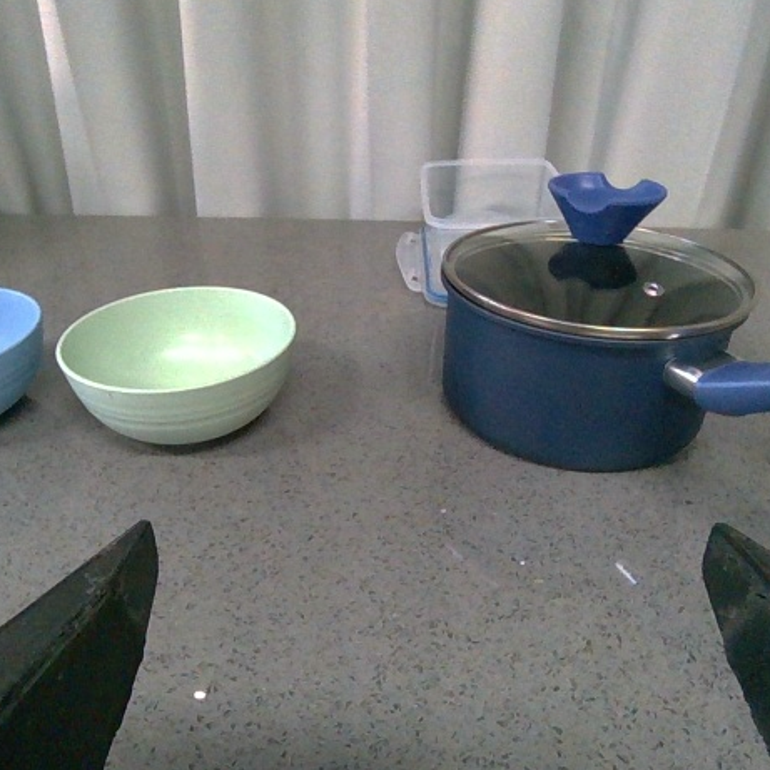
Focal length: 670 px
Operator: I'm aiming for the blue handle seen at (x=735, y=390): left or right from here?
Robot: right
Operator: Please find the distance between the green bowl seen at (x=174, y=364) and the gripper's fingertips. I need it in cm.
Robot: 36.5
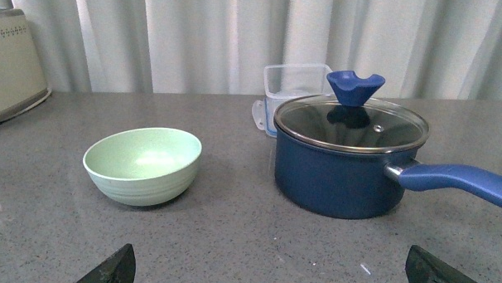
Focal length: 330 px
Operator: I'm aiming for the green bowl seen at (x=143, y=166): left or right from here?
Robot: left
Operator: Please find the distance between the blue handle seen at (x=480, y=182) and the gripper's fingertips. I need it in cm.
Robot: 23.7
